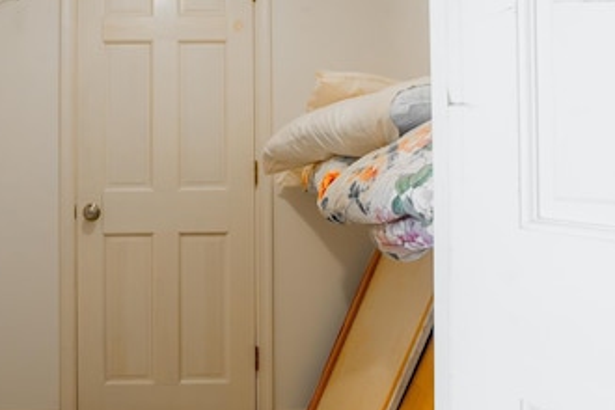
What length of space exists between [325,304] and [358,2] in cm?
129

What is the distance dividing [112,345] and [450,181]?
2.22 metres

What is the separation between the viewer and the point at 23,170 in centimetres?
255

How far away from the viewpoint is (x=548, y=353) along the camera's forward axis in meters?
0.64

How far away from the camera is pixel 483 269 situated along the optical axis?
721mm

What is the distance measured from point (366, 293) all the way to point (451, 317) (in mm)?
1833

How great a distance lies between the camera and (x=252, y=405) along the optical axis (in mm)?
2746

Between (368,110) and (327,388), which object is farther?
(327,388)

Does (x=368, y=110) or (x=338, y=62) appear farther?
(x=338, y=62)

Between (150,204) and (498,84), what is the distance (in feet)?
7.09

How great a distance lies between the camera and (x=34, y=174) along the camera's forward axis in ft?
8.41

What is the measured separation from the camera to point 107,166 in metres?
2.63

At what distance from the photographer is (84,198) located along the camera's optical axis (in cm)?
261

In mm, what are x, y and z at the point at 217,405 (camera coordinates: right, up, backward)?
(-393, -865, -2723)

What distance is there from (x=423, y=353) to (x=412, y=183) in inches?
34.3

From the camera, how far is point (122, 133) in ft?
8.66

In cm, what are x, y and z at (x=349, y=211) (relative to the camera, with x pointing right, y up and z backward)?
(10, -2, -164)

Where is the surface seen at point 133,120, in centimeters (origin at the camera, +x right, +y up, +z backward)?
(-74, 36, -265)

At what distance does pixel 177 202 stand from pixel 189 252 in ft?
0.73

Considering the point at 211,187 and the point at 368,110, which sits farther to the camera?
the point at 211,187

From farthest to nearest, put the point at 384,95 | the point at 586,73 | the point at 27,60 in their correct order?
the point at 27,60, the point at 384,95, the point at 586,73

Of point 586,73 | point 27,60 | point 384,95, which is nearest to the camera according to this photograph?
point 586,73

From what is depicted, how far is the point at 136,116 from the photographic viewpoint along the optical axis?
104 inches
